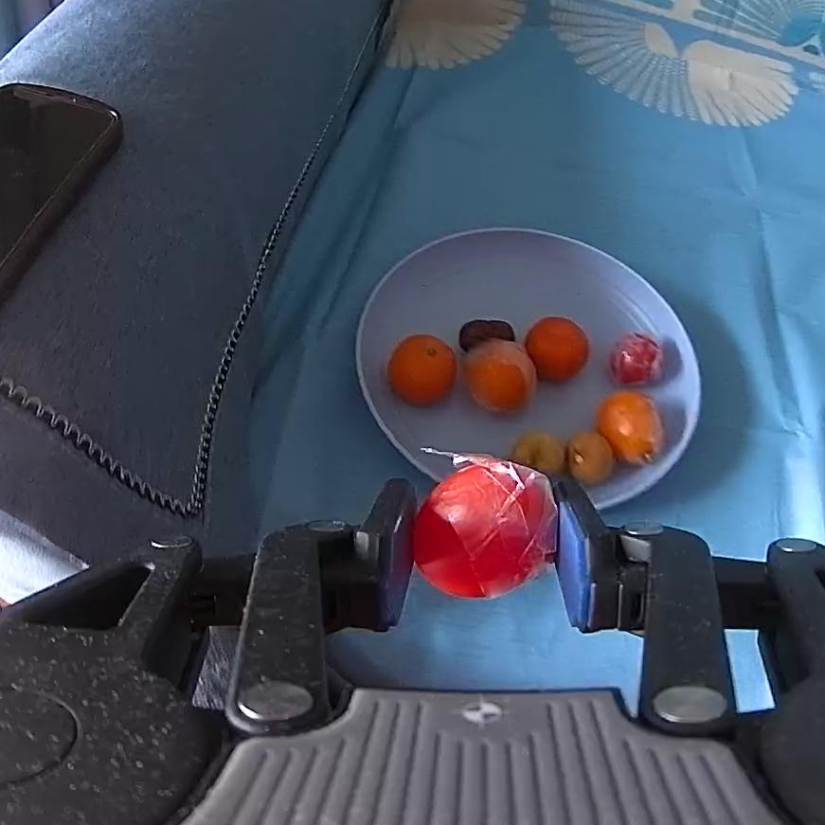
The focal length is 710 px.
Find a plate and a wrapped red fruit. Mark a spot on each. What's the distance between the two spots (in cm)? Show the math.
Plate: pixel (673, 452), depth ≈ 37.2 cm
Wrapped red fruit: pixel (484, 531), depth ≈ 13.1 cm
Offset in the image plane ≈ 10.6 cm
Depth offset = 37.2 - 13.1 = 24.1 cm
Total distance = √(offset in the image plane² + depth offset²) = √(10.6² + 24.1²) = 26.3 cm
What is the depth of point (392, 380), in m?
0.383
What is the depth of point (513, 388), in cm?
37.8
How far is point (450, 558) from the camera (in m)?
0.130
